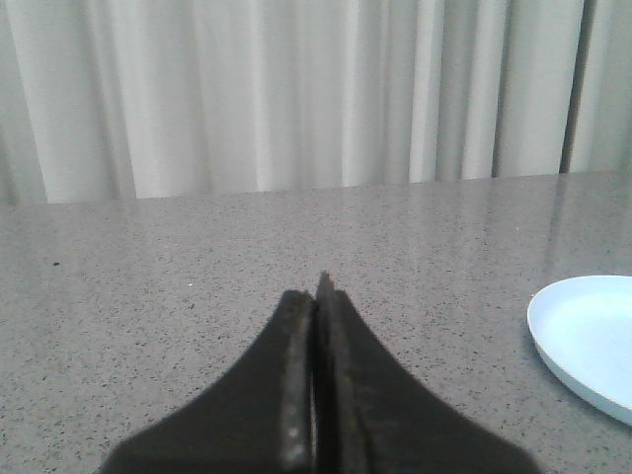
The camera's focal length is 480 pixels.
Point (324, 224) appears at a camera distance of 614 mm.
Between point (213, 165) and point (467, 381), the nearer to the camera turns out to be point (467, 381).
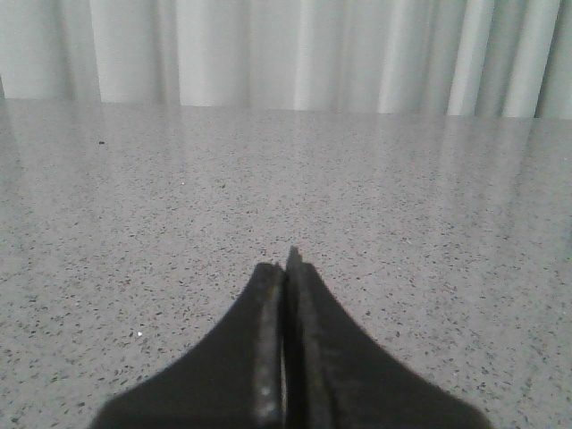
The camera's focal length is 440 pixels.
Point (366, 213) appears at a camera distance of 353 mm.
Between point (15, 25) and point (327, 248), the nearer to the camera turns out to be point (327, 248).
